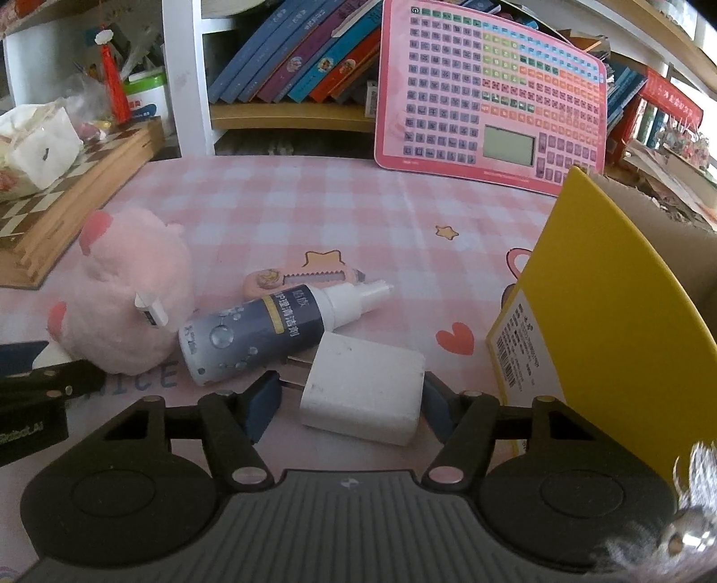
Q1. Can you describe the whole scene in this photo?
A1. A black gripper holds a white plug-like block with metal prongs above a table with a pink checkered cover. A pink plush toy, a small bottle with a dark label and a yellow box are on the table. Behind them are a pink panel covered in small colourful squares and shelves of books.

Q2. Is it the case that the dark spray bottle at (269, 334) lies farther from the camera than the yellow cardboard box at (614, 314)? (Y/N)
A2. Y

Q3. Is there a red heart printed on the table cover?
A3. Yes, there is.

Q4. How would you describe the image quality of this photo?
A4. Slightly hazy and soft

